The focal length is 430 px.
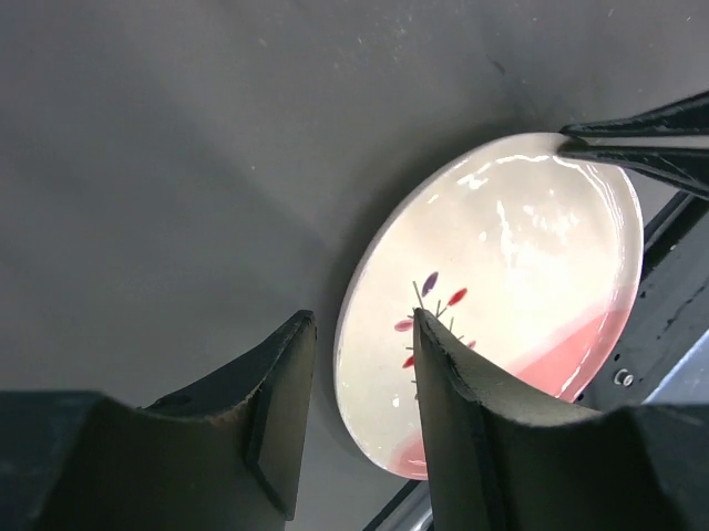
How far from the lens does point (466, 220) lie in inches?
8.34

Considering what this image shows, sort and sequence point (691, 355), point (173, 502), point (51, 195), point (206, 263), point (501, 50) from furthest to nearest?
point (691, 355) > point (501, 50) > point (206, 263) > point (51, 195) > point (173, 502)

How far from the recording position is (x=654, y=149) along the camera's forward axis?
178 millimetres

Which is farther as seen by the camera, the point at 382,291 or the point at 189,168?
the point at 382,291

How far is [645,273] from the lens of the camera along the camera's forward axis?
316 mm

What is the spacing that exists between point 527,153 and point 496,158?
0.061 feet

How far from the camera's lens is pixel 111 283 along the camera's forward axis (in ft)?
0.515

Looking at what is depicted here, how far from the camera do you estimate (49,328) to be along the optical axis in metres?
0.153

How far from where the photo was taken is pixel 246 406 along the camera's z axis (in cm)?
7.1

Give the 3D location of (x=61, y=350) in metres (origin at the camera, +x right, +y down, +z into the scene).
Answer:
(-0.110, 0.031, 0.157)

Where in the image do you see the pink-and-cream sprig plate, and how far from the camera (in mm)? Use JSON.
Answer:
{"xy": [521, 254], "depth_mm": 238}

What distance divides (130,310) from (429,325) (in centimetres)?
11.3

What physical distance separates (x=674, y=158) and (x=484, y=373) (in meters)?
0.145

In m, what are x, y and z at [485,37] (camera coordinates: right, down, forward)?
(0.056, -0.102, 0.191)

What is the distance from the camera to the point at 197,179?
158 mm

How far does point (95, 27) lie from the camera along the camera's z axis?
0.429 feet

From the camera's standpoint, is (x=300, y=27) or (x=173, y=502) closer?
(x=173, y=502)
